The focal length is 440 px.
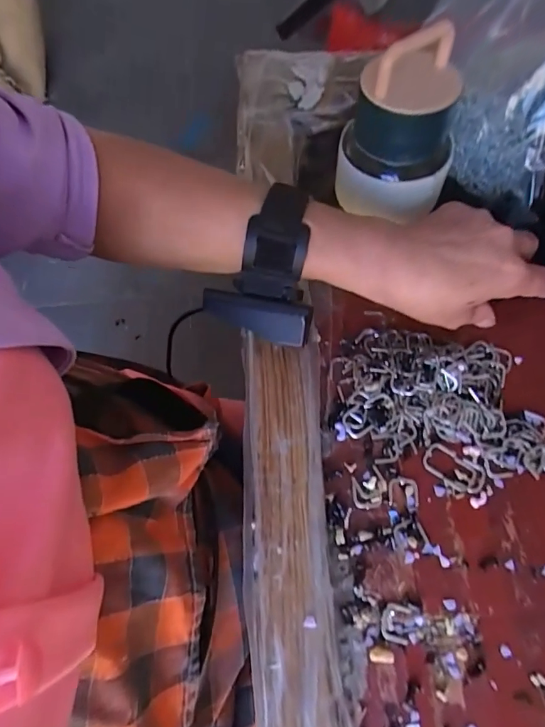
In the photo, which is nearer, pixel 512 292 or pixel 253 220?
pixel 253 220

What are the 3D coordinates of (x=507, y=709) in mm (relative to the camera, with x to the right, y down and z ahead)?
(127, 186, 237)

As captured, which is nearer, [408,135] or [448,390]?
[408,135]

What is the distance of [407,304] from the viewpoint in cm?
25.8

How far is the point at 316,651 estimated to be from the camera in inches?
9.37

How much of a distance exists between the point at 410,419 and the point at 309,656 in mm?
152

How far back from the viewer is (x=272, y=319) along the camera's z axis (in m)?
0.28

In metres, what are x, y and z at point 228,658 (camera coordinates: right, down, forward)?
(-0.031, 0.207, 0.309)

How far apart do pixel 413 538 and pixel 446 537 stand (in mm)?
21

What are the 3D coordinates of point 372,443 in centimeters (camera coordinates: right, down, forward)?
(6.7, 5.3, 29.4)

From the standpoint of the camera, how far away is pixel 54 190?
0.708 feet

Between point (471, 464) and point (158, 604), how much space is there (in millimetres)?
207

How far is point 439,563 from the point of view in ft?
0.87

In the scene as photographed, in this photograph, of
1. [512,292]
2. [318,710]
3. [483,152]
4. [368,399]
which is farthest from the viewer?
[483,152]

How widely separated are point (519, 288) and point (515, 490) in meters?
0.13

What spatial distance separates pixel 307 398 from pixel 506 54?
28.5 centimetres

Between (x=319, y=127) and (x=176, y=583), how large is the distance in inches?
14.95

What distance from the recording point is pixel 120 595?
0.22 meters

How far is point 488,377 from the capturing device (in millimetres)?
303

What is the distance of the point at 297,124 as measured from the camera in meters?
0.40

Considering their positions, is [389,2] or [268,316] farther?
[389,2]

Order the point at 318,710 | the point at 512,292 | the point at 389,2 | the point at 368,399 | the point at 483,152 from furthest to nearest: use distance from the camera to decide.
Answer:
the point at 389,2
the point at 483,152
the point at 368,399
the point at 512,292
the point at 318,710

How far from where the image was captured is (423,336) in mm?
320
